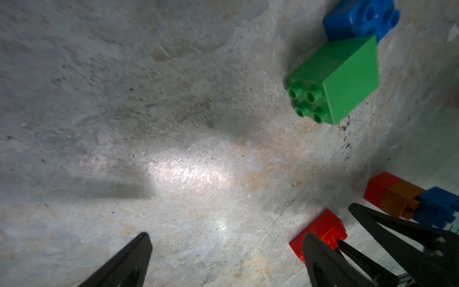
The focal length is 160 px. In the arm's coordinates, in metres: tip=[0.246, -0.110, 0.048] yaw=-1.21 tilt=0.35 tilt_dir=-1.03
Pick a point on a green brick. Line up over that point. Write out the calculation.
Green brick: pixel (335, 79)
Where the gripper would land: (210, 193)
Offset right in the picture ≈ 0.068 m
Offset up in the picture ≈ 0.081 m
Picture right, in the arm's axes = (cos(yaw), sin(yaw)) = (cos(-1.21), sin(-1.21)) = (0.353, -0.936)
Picture up, in the arm's axes = (-sin(yaw), cos(yaw)) = (0.936, 0.353)
Move = offset right × picture right + offset up × picture up = 0.068 × (0.353, -0.936) + 0.081 × (0.936, 0.353) = (0.100, -0.035) m
Goal = tip + move = (0.246, -0.110) + (0.100, -0.035) = (0.346, -0.145) m
Length of the move = √(0.100² + (-0.035)²) = 0.106 m
Lined up before the move (within 0.02 m)? 0.106 ≥ 0.02, so no
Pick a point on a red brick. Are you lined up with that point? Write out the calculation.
Red brick: pixel (320, 231)
Where the gripper would land: (210, 193)
Offset right in the picture ≈ 0.128 m
Offset up in the picture ≈ -0.077 m
Picture right, in the arm's axes = (cos(yaw), sin(yaw)) = (cos(-1.21), sin(-1.21)) = (0.353, -0.936)
Picture up, in the arm's axes = (-sin(yaw), cos(yaw)) = (0.936, 0.353)
Move = offset right × picture right + offset up × picture up = 0.128 × (0.353, -0.936) + (-0.077) × (0.936, 0.353) = (-0.027, -0.147) m
Goal = tip + move = (0.246, -0.110) + (-0.027, -0.147) = (0.219, -0.257) m
Length of the move = √((-0.027)² + (-0.147)²) = 0.149 m
Lined up (within 0.02 m)? 0.149 ≥ 0.02, so no
